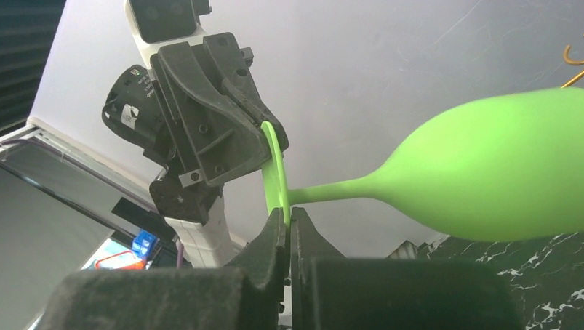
(1) What is the depth value of the spot at <446, 65>?
Solution: 61.5 centimetres
(2) What is the depth value of the spot at <180, 90>?
Solution: 21.2 centimetres
(3) What is the depth value of the spot at <36, 207>?
Solution: 231.3 centimetres
